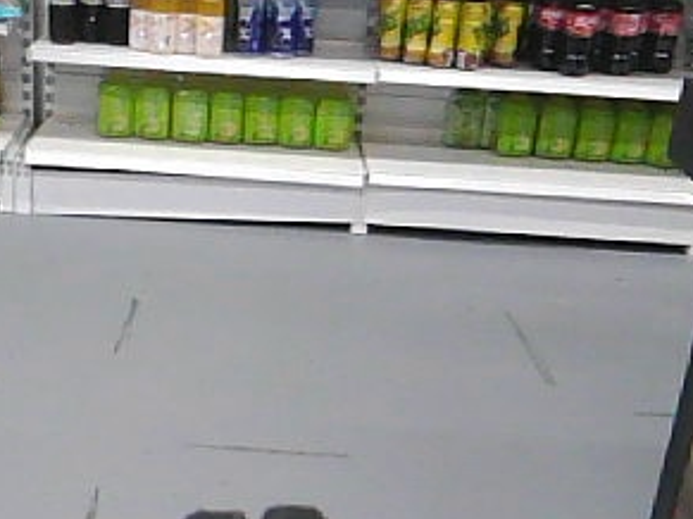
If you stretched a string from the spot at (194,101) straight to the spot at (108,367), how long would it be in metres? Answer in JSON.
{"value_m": 1.11}
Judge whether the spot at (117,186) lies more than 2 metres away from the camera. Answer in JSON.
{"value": true}
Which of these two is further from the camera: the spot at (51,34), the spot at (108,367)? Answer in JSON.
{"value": "spot at (51,34)"}
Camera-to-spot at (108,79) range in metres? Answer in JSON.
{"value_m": 3.19}
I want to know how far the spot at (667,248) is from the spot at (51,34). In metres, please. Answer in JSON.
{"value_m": 1.73}
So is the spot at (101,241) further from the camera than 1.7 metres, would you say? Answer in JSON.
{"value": true}
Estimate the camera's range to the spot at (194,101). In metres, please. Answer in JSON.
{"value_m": 3.16}
